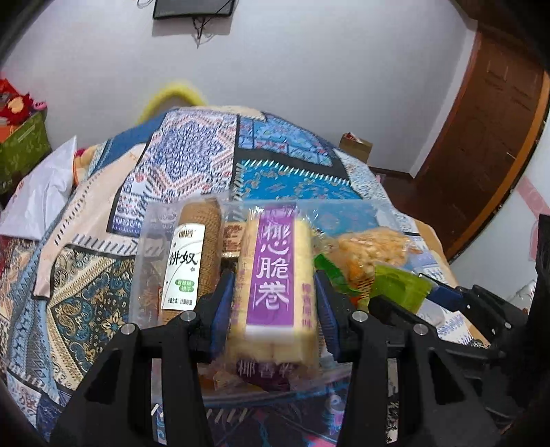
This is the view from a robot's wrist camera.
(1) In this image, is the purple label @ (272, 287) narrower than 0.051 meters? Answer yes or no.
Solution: yes
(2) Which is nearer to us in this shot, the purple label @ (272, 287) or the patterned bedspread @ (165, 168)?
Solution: I'd say the purple label.
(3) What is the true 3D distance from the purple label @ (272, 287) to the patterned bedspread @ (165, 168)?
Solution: Just about 0.272 meters.
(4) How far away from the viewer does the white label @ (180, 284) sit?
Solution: Around 0.112 meters.
